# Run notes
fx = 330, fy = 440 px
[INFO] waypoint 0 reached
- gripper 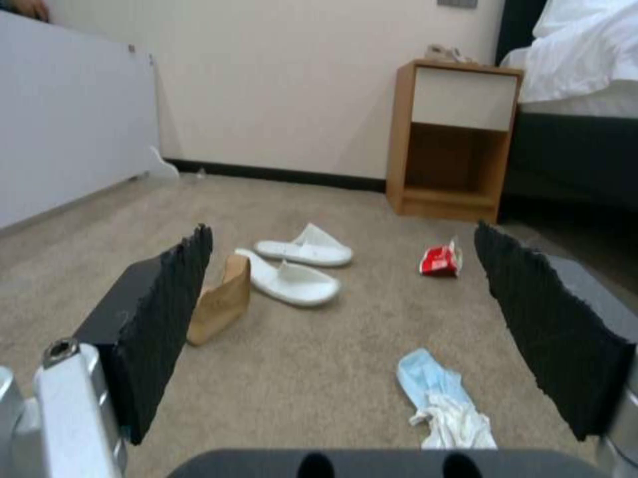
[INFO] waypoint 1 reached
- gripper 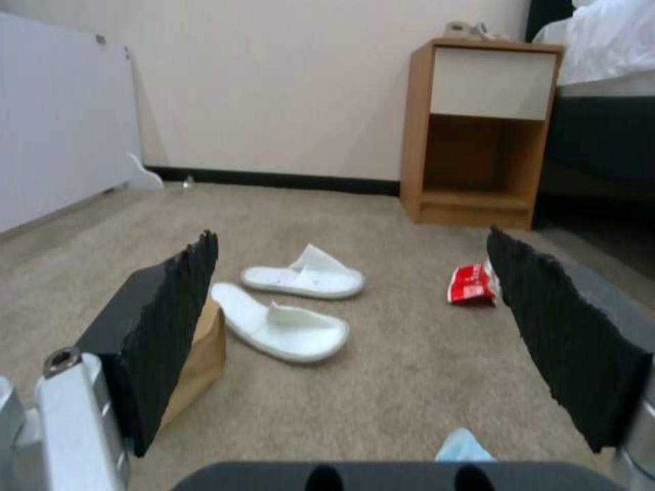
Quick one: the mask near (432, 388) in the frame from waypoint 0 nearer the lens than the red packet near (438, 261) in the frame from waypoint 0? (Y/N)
Y
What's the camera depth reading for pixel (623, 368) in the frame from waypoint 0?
6.9 cm
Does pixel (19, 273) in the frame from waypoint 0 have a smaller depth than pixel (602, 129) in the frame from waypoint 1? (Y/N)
Y
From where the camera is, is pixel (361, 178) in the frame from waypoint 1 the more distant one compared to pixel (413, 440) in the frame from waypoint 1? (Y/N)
Y
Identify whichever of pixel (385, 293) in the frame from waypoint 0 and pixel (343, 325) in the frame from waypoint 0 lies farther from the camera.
pixel (385, 293) in the frame from waypoint 0
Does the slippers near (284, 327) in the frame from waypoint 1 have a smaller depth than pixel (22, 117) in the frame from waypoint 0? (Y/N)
Y
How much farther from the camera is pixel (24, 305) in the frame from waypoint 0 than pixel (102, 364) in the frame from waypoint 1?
52.5 cm
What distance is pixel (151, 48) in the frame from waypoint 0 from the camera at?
146.5 cm
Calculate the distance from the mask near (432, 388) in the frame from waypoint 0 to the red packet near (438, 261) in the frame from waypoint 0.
39.9 cm
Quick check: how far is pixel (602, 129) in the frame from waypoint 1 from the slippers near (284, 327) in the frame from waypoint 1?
92.1 cm
